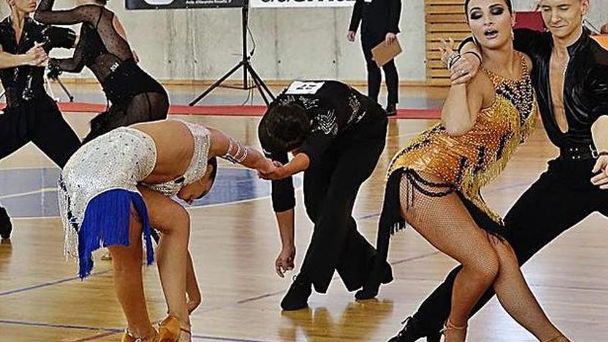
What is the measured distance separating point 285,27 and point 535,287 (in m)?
15.5

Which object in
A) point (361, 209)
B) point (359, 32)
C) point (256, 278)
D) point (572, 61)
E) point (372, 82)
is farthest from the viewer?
point (359, 32)

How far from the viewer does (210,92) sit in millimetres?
20548

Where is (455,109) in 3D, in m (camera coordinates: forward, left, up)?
(5.23, -0.54, 0.22)

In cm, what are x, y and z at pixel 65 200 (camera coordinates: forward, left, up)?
(549, 88, -11)

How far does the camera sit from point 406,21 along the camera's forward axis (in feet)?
70.3

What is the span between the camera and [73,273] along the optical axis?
304 inches

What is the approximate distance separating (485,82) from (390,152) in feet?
24.7

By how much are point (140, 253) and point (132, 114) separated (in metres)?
2.42

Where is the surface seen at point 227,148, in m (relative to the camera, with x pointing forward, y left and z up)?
(5.62, 0.29, 0.09)

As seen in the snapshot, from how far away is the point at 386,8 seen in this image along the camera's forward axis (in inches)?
677

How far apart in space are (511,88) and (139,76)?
10.1 feet

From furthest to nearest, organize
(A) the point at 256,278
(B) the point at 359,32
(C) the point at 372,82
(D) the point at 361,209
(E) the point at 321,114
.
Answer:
1. (B) the point at 359,32
2. (C) the point at 372,82
3. (D) the point at 361,209
4. (A) the point at 256,278
5. (E) the point at 321,114

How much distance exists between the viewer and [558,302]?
6.60m

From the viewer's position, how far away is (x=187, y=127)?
5544mm

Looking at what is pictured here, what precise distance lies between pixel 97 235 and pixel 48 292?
1997 mm

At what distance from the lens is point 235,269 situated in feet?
25.3

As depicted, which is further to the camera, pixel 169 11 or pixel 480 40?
pixel 169 11

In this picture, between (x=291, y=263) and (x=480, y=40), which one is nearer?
(x=480, y=40)

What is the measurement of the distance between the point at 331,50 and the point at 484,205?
16477mm

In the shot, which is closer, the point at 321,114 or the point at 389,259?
the point at 321,114

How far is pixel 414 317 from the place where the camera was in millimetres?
5798

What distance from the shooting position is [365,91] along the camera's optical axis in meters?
20.8
